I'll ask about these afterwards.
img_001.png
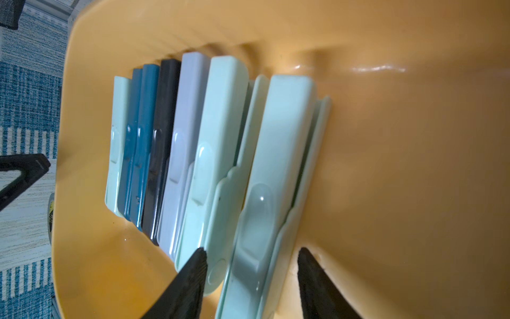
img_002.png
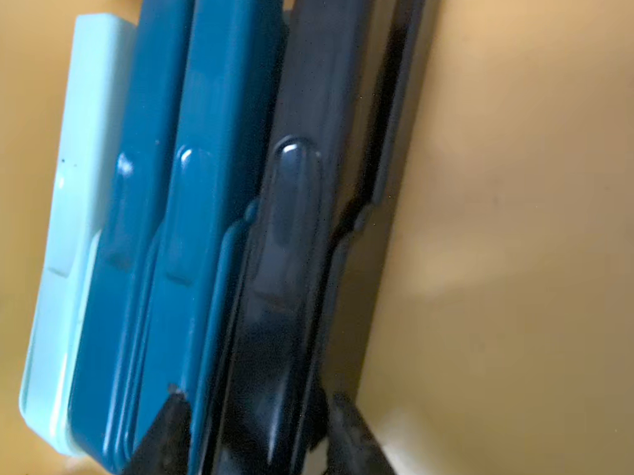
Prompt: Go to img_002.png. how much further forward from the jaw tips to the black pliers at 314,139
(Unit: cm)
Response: About 2.7 centimeters.

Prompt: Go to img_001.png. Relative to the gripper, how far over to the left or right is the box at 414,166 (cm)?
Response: 7.5 centimeters right.

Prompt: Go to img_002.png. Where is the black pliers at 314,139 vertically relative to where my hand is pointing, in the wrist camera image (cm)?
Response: 5.4 centimeters up.

